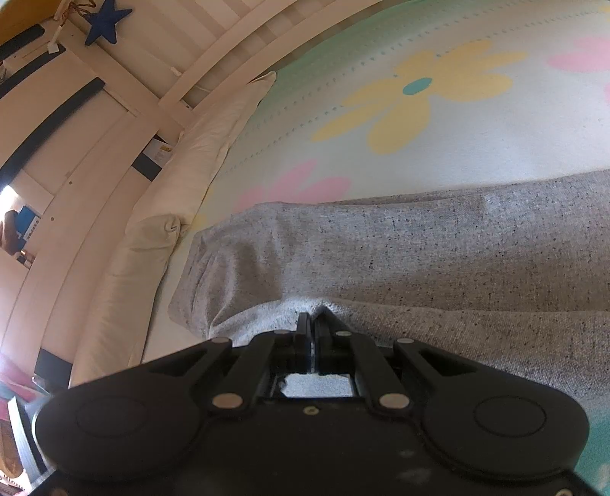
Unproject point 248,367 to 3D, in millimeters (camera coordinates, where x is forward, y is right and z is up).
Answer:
(71, -17, -30)

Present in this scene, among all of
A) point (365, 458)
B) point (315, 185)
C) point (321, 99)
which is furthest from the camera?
point (321, 99)

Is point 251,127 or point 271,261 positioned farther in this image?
point 251,127

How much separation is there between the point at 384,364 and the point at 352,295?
148mm

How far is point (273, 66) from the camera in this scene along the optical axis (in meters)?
0.92

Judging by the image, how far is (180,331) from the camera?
0.37m

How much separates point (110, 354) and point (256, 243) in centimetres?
35.6

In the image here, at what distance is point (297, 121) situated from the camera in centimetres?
53.1

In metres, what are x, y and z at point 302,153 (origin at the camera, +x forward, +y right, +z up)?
(0.437, -0.017, 0.160)

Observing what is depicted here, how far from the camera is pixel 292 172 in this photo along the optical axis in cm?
42.0

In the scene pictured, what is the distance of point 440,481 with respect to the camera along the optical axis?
1.32 inches

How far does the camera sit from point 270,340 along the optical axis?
0.302ft

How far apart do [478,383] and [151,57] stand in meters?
1.39

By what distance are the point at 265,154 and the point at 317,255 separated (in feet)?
1.12

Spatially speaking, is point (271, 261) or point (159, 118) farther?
point (159, 118)

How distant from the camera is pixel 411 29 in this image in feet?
1.64

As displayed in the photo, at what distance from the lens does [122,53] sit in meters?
0.81

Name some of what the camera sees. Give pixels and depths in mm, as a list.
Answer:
- pants (419, 263): 205 mm
